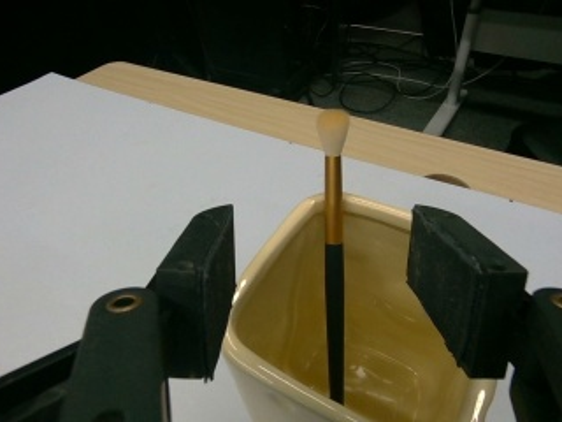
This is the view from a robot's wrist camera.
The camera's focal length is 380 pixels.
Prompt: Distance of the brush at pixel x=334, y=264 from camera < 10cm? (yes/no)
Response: No.

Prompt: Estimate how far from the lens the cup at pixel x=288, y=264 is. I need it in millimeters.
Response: 154mm.

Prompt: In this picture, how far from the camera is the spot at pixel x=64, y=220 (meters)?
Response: 0.326m.

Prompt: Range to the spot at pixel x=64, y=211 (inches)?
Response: 13.1in.

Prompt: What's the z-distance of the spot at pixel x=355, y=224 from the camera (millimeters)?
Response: 159mm.

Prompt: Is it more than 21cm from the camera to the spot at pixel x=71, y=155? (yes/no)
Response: Yes.

